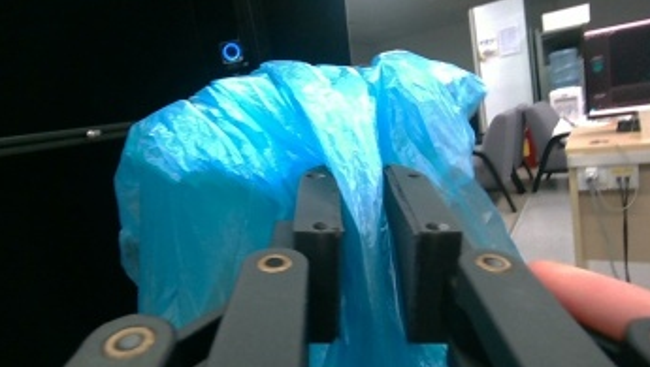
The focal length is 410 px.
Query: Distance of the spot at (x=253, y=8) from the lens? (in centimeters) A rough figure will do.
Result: ~146 cm
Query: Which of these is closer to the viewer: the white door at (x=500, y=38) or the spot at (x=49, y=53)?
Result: The spot at (x=49, y=53)
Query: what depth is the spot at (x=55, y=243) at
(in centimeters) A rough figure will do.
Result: ~100 cm
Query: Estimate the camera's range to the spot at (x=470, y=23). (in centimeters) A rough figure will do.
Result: ~462 cm
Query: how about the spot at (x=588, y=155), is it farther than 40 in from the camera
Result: Yes
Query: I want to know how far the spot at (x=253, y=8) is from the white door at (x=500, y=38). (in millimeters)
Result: ~3867 mm
